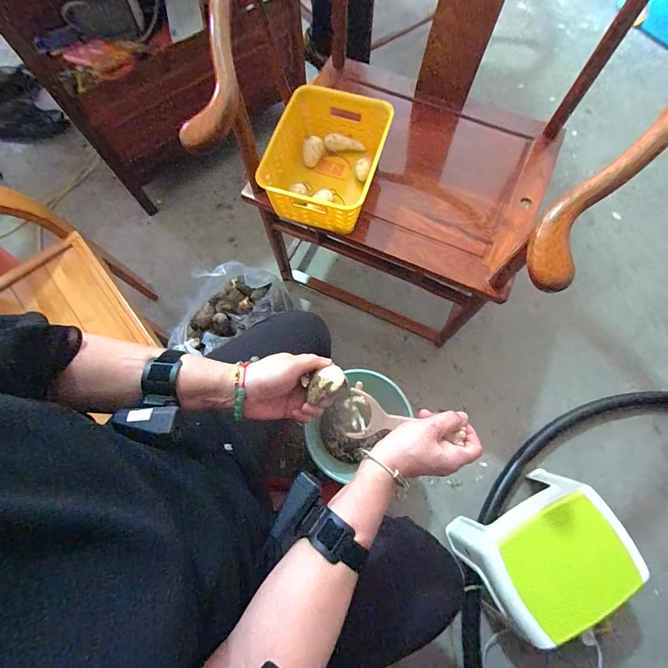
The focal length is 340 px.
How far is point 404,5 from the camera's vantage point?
1.407 metres

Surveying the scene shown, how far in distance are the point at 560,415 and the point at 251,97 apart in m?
1.265

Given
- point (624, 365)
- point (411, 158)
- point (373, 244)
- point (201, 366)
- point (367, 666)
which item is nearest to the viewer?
point (201, 366)

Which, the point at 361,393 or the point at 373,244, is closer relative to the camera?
the point at 361,393

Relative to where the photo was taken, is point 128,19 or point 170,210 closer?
point 128,19

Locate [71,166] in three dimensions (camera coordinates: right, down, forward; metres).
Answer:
(-0.941, -0.603, 1.228)

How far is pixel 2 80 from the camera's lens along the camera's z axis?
1.277m

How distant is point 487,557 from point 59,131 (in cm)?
188.2

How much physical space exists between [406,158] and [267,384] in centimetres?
73.0

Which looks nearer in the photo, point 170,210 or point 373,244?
point 373,244

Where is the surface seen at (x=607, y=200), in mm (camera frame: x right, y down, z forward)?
(961, -470, 1210)

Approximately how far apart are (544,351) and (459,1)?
0.899 metres

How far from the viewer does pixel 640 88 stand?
1.287m

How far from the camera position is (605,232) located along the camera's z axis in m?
1.176

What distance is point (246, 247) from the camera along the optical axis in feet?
3.694

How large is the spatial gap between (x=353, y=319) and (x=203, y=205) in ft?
2.157

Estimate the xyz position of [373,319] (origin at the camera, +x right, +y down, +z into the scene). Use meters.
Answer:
(0.120, -0.043, 1.035)

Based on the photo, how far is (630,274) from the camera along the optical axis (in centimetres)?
111.1

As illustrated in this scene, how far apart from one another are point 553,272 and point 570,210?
0.252 feet

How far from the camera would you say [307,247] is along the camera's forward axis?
105.2 cm

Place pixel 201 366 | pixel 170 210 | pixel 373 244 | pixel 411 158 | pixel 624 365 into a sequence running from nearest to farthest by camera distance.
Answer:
pixel 201 366 → pixel 373 244 → pixel 411 158 → pixel 624 365 → pixel 170 210

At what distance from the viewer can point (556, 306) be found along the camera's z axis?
1.143m

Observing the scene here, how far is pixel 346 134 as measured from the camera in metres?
0.706
